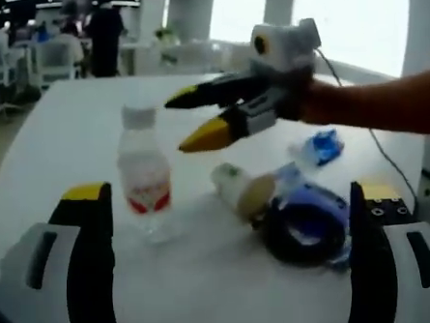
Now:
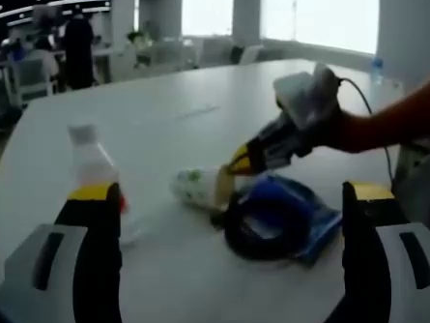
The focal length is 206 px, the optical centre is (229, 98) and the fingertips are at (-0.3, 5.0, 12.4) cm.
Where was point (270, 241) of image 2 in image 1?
[308, 247]
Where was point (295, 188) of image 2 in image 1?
[330, 197]
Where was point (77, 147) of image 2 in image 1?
[126, 131]
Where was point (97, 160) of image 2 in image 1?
[147, 148]
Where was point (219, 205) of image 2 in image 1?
[258, 208]
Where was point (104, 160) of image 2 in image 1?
[157, 149]
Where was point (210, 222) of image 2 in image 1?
[249, 225]
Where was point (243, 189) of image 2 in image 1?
[282, 194]
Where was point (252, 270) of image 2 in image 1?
[290, 274]
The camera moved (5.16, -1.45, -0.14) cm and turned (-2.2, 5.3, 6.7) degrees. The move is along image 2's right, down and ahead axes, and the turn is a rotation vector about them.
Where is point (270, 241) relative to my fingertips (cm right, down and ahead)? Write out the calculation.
In image 1: (308, 247)
Lens distortion: too large to triangulate
Depth: about 21.2 cm
Right of the camera: about 5.1 cm
Down from the camera: about 18.2 cm
Offset = (right, down, depth) - fingertips = (5.1, 18.2, 21.2) - (-0.3, 5.0, 12.4) = (5.4, 13.2, 8.8) cm
Between the fingers? no
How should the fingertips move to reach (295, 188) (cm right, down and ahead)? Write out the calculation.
In image 1: (330, 197)
Lens distortion: too large to triangulate
Depth: about 32.1 cm
Right of the camera: about 11.4 cm
Down from the camera: about 15.7 cm
Offset = (right, down, depth) - fingertips = (11.4, 15.7, 32.1) - (-0.3, 5.0, 12.4) = (11.7, 10.7, 19.7) cm
Between the fingers? no
